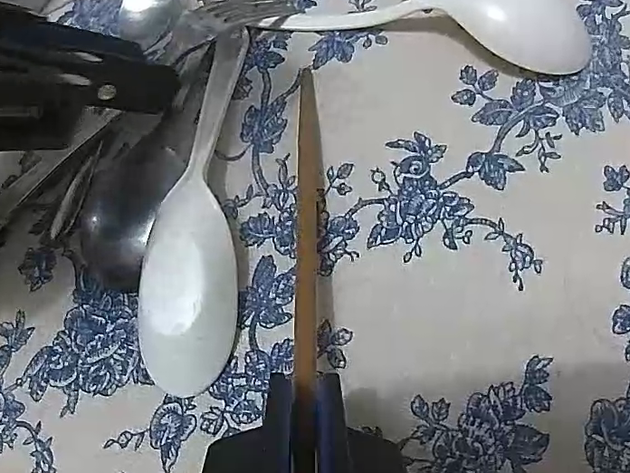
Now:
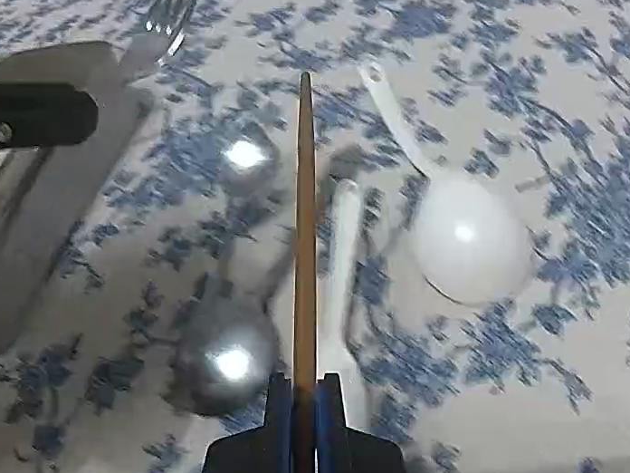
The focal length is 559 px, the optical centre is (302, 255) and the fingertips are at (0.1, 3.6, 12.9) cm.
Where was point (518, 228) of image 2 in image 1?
[455, 65]
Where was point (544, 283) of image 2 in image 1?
[485, 127]
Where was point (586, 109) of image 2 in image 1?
out of view
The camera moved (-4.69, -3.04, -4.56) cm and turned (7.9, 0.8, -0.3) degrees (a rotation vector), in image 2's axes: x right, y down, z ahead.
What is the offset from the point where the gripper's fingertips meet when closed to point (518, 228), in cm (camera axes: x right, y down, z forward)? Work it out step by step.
Same point in image 1: (455, 65)
Lens distortion: too large to triangulate
Depth by eye: about 24.8 cm
Right of the camera: about 10.1 cm
Down from the camera: about -1.3 cm
From the fingertips = (right, down, depth) - fingertips = (10.1, -1.3, 24.8) - (0.1, 3.6, 12.9) = (10.0, -4.9, 11.9) cm
Between the fingers? no
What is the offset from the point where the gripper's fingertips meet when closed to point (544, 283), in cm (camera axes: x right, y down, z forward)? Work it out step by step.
Same point in image 1: (485, 127)
Lens distortion: too large to triangulate
Depth by eye: about 23.1 cm
Right of the camera: about 10.7 cm
Down from the camera: about 1.2 cm
From the fingertips = (right, down, depth) - fingertips = (10.7, 1.2, 23.1) - (0.1, 3.6, 12.9) = (10.6, -2.4, 10.2) cm
Between the fingers? no
